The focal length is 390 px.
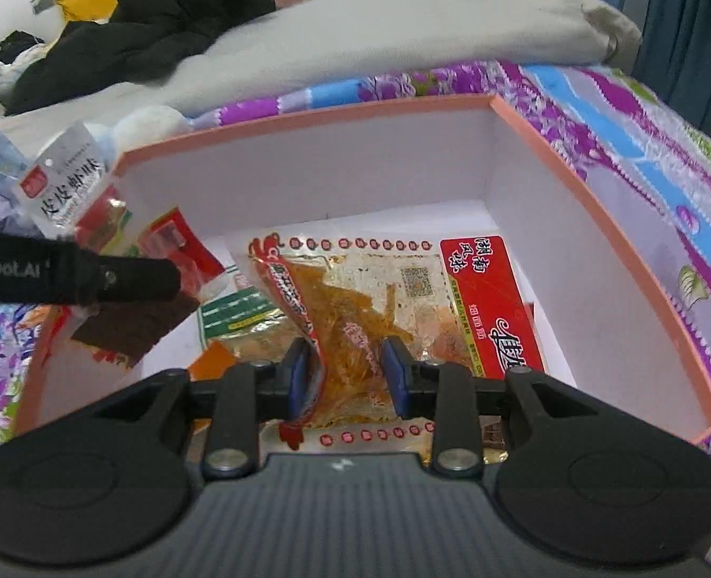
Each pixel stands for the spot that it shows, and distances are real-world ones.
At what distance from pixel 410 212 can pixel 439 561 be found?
35.2cm

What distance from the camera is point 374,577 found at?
0.038 meters

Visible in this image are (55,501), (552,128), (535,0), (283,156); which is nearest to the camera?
(55,501)

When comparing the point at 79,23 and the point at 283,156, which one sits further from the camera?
the point at 79,23

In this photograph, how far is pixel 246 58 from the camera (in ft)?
1.753

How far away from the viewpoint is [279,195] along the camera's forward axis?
1.131 feet

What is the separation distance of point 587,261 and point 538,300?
81 millimetres

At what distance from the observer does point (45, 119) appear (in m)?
0.507

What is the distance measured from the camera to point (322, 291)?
144 millimetres

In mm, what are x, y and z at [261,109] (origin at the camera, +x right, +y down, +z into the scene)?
(-114, -217, 435)

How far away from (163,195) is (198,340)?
0.457 feet

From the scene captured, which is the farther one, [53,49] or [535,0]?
[535,0]

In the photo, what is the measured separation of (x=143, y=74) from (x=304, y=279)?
25.71 inches

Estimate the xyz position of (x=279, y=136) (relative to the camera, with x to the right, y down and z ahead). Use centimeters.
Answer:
(-6.2, -12.4, 30.0)

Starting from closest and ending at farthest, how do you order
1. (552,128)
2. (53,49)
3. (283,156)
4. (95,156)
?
(283,156) < (95,156) < (552,128) < (53,49)

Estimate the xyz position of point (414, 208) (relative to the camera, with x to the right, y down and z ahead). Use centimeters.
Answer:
(5.8, -7.8, 37.6)

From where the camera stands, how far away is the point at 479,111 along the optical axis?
0.302 metres

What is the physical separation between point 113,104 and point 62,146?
10.65 inches

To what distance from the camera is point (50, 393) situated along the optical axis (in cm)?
16.7

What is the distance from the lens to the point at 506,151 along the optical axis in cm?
29.8

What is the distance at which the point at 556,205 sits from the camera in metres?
0.246

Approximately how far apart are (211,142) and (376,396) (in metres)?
0.255
